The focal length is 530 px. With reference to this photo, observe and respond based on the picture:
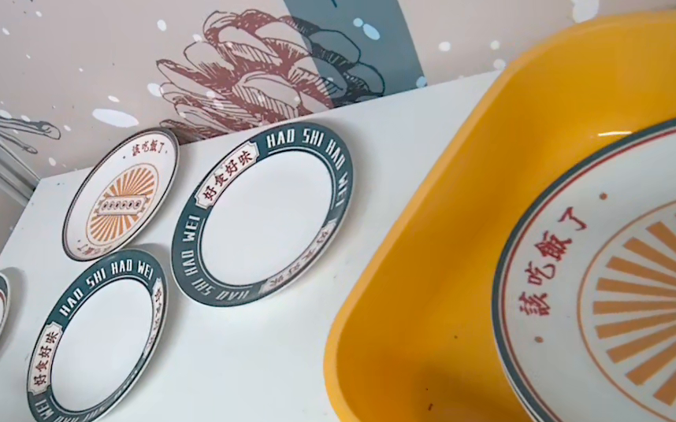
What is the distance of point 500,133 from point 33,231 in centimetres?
60.8

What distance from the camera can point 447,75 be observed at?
48.6 centimetres

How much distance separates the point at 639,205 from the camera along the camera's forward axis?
30.7 cm

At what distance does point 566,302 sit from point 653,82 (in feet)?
0.398

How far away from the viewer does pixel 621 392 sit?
0.258 metres

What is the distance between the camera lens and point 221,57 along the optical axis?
52.9 centimetres

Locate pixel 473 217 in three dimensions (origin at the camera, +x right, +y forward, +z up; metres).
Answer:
(0.074, 0.342, -0.006)

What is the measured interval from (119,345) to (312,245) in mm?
207

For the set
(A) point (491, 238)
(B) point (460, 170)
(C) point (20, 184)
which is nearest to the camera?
(B) point (460, 170)

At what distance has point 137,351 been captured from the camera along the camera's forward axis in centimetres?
44.3

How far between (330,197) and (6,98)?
1.629 feet

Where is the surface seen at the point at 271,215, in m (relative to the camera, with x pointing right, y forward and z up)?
(-0.061, 0.462, -0.005)

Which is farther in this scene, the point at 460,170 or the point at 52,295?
the point at 52,295

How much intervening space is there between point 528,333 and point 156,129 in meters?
0.481

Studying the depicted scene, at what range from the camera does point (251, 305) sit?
0.418 metres

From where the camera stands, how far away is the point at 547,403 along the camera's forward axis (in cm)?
25.5

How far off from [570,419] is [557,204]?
0.357 feet

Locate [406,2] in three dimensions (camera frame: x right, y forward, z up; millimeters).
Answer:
(44, 452, 146)

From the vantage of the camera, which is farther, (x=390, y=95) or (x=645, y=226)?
(x=390, y=95)

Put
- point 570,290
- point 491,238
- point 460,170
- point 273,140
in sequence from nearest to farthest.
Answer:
point 570,290, point 460,170, point 491,238, point 273,140

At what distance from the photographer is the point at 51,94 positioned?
0.624 metres

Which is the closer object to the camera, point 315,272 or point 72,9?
point 315,272

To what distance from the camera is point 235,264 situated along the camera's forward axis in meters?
0.447
